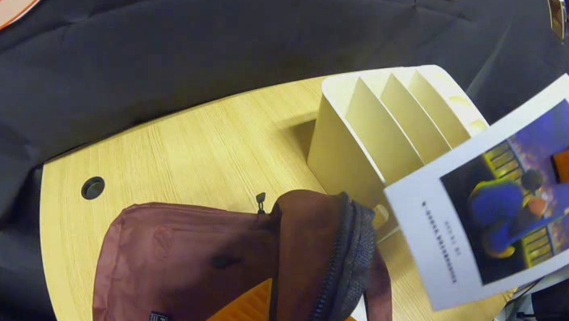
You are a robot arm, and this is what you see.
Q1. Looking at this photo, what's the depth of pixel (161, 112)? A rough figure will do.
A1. Its depth is about 51 centimeters.

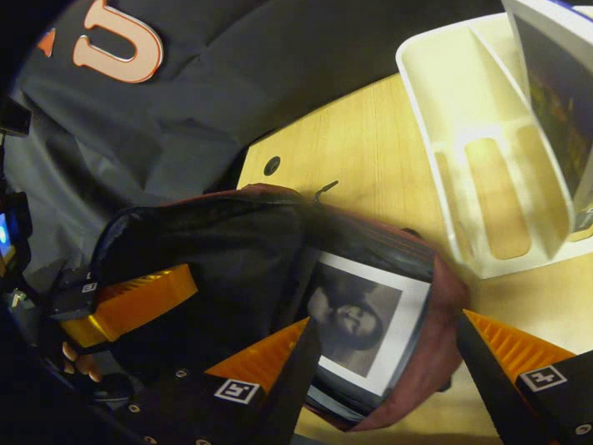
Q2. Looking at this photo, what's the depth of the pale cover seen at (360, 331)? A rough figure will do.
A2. Its depth is about 28 centimeters.

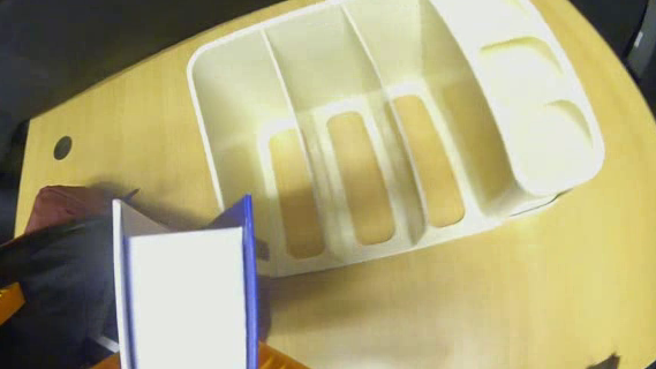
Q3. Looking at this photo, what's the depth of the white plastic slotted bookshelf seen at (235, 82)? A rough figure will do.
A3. Its depth is about 38 centimeters.

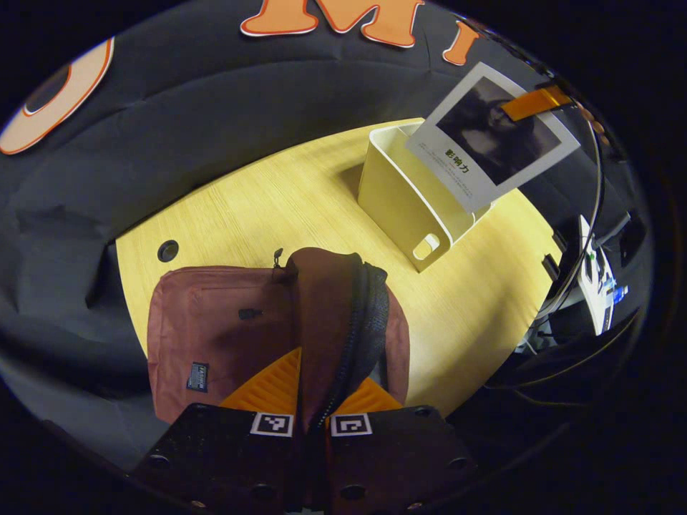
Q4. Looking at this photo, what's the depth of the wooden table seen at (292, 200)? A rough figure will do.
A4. Its depth is about 48 centimeters.

